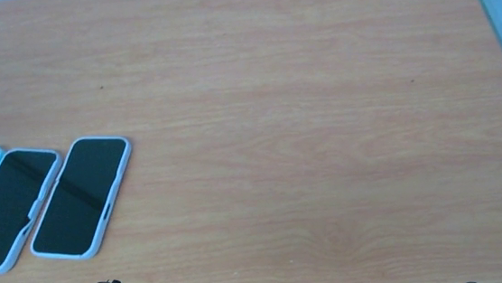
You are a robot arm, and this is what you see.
Query: The phone at (74, 219) — real length? I need it in inches.
Result: Tip to tip, the phone at (74, 219) measures about 6.0 inches.
Query: How far away from the viewer does the white case at (97, 241) sit? I need it in inches.
Result: The distance from the camera to the white case at (97, 241) is 14.8 inches.
Query: Quick one: depth of the phone at (74, 219)? I need it in inches.
Result: The distance between the lens and the phone at (74, 219) is 15.4 inches.
